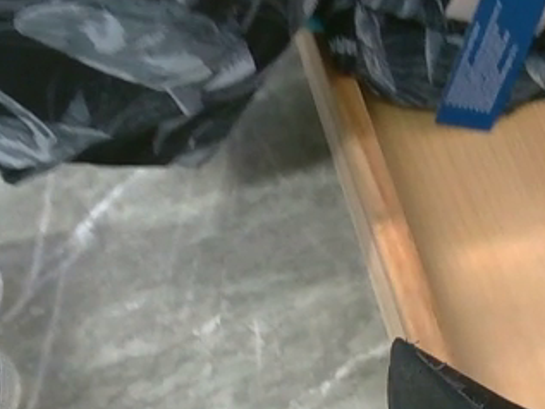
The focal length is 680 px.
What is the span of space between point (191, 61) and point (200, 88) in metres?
0.013

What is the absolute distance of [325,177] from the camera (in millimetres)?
422

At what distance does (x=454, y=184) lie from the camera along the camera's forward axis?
0.405m

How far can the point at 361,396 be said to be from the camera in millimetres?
353

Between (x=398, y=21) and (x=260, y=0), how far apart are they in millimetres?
108

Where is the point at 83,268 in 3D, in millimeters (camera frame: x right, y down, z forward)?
(-115, 39, 402)

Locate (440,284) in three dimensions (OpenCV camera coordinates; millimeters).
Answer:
(91, 44, 374)

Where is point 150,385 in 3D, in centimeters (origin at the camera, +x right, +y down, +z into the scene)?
(-6.8, 10.1, 36.3)

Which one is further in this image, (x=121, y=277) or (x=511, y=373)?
(x=121, y=277)

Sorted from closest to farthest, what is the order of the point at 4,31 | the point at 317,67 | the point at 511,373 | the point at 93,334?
the point at 4,31, the point at 511,373, the point at 93,334, the point at 317,67

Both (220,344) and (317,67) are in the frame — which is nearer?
(220,344)

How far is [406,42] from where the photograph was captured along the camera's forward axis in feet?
1.330

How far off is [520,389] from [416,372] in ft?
0.801

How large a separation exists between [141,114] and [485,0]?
219mm

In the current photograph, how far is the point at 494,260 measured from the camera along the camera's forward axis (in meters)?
0.380

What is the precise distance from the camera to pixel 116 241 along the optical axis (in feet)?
1.344

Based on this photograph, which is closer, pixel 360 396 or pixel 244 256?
pixel 360 396

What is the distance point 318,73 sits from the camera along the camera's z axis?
41.3cm

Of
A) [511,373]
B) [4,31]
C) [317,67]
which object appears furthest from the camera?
[317,67]

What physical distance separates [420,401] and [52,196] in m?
0.351

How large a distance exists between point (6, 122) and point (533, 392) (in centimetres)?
27.9

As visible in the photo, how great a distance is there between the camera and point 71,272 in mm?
401

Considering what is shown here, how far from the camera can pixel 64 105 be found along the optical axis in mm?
236
